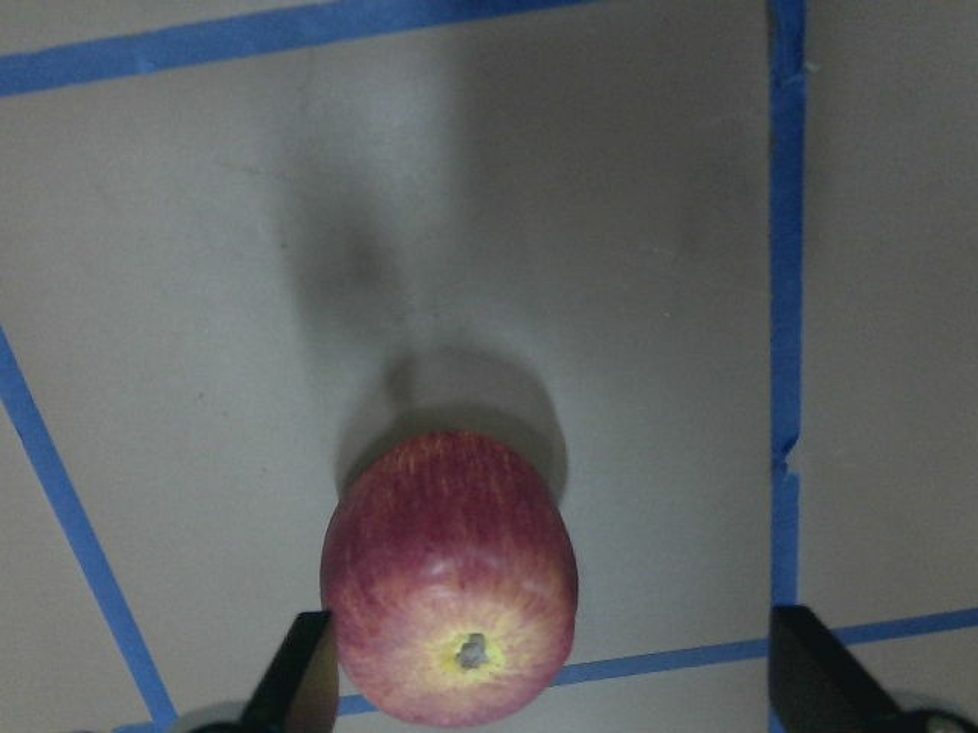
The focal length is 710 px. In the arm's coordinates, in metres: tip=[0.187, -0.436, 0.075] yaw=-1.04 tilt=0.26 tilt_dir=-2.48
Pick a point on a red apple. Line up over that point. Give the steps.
Red apple: at (450, 579)
Going straight down, the gripper lands at: (536, 547)
Gap right in the image ≈ -0.023 m
Gap up in the image ≈ -0.003 m
Image right, in the arm's axes = (cos(yaw), sin(yaw)) = (cos(-1.04), sin(-1.04)) = (0.506, -0.862)
Image up, in the arm's axes = (-sin(yaw), cos(yaw)) = (0.862, 0.506)
Move = gap right · image right + gap up · image up = -0.023 · (0.506, -0.862) + (-0.003) · (0.862, 0.506) = (-0.014, 0.018) m
Target = tip + move = (0.187, -0.436) + (-0.014, 0.018) = (0.173, -0.418) m
Distance to move = √((-0.014)² + 0.018²) = 0.023 m
Lined up before the move (within 0.02 m)? 0.023 ≥ 0.02, so no
